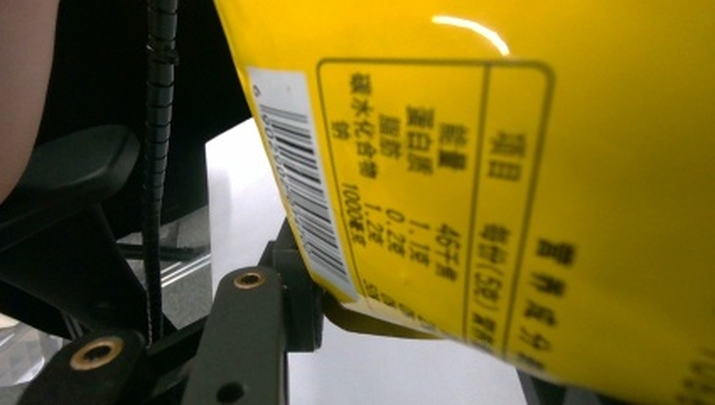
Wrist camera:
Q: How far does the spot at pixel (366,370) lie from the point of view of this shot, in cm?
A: approx. 17.7 cm
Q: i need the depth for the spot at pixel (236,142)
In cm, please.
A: approx. 36.8 cm
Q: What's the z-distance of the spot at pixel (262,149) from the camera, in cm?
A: approx. 34.2 cm
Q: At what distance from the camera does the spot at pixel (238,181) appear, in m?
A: approx. 0.326 m
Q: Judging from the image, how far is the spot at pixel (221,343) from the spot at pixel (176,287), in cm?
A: approx. 135.5 cm
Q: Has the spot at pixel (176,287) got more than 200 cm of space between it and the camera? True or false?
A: false
